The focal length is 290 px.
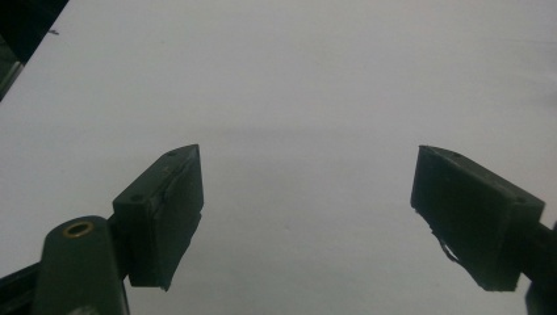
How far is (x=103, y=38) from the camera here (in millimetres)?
208

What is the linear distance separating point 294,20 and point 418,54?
11.3cm

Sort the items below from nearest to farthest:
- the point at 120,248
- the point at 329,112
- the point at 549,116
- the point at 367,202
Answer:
1. the point at 120,248
2. the point at 367,202
3. the point at 329,112
4. the point at 549,116

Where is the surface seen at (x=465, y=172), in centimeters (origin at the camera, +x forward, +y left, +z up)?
(7.8, -5.2, -0.4)

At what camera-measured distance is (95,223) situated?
6.4cm

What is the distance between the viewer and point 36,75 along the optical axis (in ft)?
0.59

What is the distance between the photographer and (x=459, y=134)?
19.3 cm

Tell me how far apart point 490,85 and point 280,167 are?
199 mm

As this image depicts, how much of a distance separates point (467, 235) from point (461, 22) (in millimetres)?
306

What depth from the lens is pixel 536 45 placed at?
0.935ft

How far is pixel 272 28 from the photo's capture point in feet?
0.80

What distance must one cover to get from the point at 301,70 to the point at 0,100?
18.8cm

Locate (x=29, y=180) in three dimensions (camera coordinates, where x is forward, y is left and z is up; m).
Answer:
(0.138, 0.122, -0.011)

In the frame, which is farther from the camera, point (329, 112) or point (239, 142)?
point (329, 112)

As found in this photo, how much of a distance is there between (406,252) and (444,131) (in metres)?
0.10

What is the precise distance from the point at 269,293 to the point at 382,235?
0.06 m

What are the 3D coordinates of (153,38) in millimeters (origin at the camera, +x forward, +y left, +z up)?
(214, 95, 90)

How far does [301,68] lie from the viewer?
21.5cm

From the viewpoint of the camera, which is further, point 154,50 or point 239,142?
point 154,50

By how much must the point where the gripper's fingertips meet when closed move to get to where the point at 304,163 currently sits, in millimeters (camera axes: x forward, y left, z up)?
(49, -5, 4)

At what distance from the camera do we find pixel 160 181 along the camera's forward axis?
0.07 meters

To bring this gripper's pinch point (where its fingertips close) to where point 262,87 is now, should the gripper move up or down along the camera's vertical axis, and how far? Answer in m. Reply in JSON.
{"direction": "up", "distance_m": 0.056}

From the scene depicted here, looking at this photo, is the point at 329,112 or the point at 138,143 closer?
the point at 138,143

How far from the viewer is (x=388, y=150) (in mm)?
176

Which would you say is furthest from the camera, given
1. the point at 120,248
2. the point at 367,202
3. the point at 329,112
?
the point at 329,112

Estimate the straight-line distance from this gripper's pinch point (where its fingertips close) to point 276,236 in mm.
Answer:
39

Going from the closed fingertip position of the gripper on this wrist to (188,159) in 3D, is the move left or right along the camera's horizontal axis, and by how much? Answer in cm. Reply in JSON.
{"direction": "left", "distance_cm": 3.7}
